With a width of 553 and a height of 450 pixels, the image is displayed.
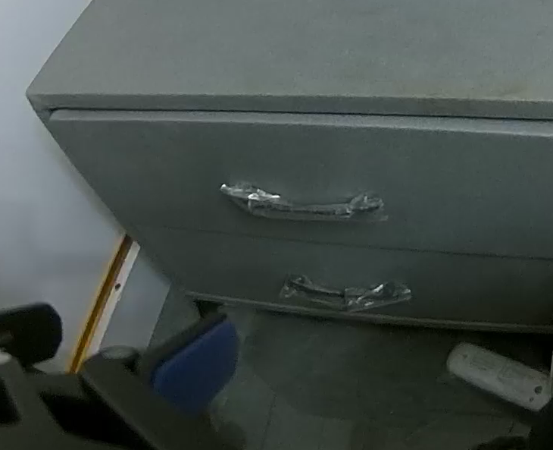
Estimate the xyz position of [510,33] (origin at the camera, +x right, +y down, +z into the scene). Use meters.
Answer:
(0.149, -0.125, 0.326)

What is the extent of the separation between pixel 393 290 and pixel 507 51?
278mm

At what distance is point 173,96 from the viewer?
0.37m

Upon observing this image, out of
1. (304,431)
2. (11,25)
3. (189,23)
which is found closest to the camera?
(189,23)

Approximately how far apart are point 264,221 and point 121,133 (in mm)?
142

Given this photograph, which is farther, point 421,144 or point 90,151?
point 90,151

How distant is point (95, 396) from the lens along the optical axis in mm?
78

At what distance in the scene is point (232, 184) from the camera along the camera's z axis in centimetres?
43.7

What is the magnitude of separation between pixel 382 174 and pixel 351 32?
0.10 meters

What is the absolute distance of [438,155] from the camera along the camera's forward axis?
1.132 ft

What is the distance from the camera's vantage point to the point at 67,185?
0.67m

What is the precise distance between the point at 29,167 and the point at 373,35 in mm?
433

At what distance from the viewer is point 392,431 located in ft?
2.19

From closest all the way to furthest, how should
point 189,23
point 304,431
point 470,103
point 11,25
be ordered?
point 470,103, point 189,23, point 11,25, point 304,431

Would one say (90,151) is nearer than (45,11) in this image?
Yes

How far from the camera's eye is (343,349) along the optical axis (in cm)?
74.5

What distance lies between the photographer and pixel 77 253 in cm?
69.9

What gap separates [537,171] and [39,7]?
544 millimetres

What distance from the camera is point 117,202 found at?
1.692ft

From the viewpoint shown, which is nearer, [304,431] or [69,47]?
[69,47]

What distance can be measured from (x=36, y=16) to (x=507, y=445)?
0.72 meters

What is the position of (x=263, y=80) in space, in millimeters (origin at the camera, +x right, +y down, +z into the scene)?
(-10, -92, 357)

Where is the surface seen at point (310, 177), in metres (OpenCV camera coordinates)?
(0.024, -0.034, 0.402)
